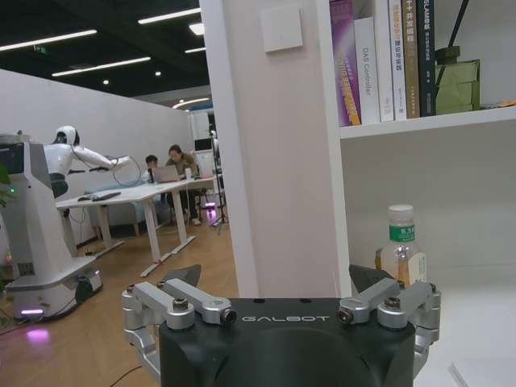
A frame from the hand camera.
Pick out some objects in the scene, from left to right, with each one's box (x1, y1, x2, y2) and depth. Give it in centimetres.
green plant: [0, 164, 15, 295]; 209.5 cm
green plant: [0, 309, 12, 330]; 233.3 cm
white table: [56, 177, 214, 277]; 320.1 cm
laptop: [152, 165, 181, 183]; 433.2 cm
white wall switch: [260, 5, 303, 52]; 70.1 cm
book: [330, 0, 360, 126]; 51.3 cm
book: [354, 17, 380, 125]; 51.4 cm
book: [363, 0, 394, 122]; 50.9 cm
clear plastic bottle: [381, 205, 426, 287]; 52.4 cm
book: [389, 0, 407, 120]; 49.8 cm
book: [402, 0, 420, 119]; 50.0 cm
white table: [414, 264, 516, 387]; 56.7 cm
book: [417, 0, 436, 117]; 50.6 cm

